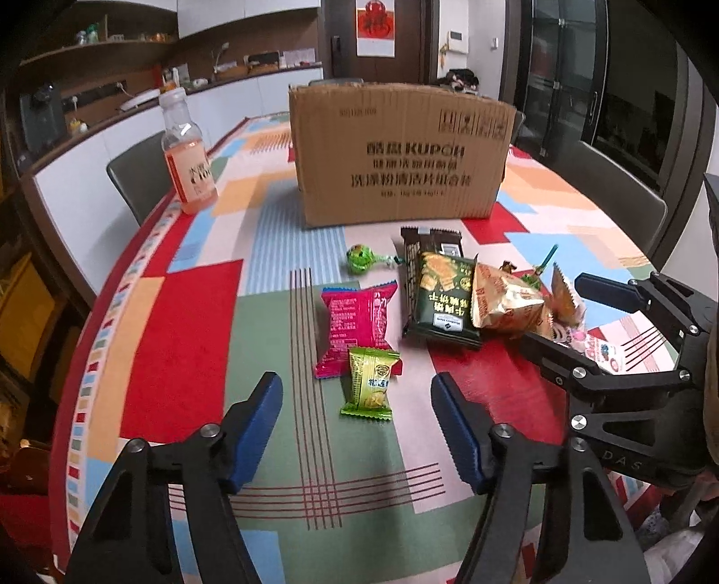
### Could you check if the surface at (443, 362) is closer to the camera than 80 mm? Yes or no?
No.

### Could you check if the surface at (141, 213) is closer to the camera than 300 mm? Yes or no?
No.

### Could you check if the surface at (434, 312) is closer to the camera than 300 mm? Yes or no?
Yes.

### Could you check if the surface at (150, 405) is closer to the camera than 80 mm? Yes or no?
No.

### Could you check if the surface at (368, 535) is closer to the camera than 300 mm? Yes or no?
Yes.

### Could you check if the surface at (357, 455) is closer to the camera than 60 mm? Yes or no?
No.

